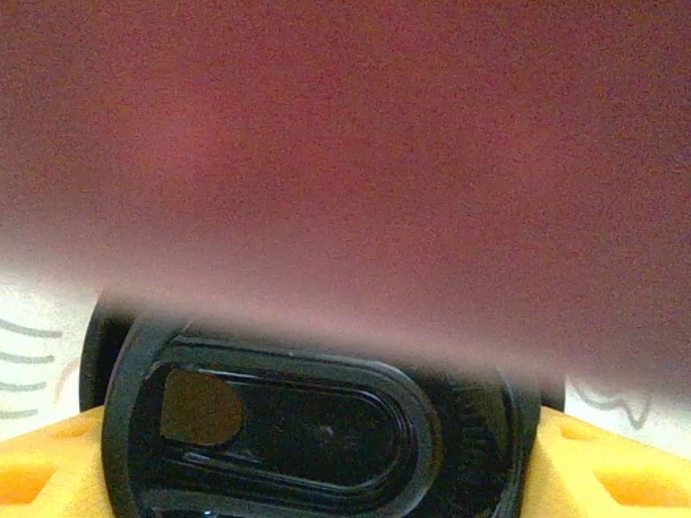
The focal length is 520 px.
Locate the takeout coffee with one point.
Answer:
(294, 434)

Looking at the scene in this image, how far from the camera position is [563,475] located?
0.074 m

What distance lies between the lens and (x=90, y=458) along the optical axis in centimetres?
7.3

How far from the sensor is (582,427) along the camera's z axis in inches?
3.33

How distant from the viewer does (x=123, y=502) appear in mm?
77

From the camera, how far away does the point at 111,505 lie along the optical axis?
0.265 feet

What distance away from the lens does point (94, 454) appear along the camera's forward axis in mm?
74

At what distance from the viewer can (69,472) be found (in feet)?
0.225

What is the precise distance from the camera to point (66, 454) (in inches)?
2.83
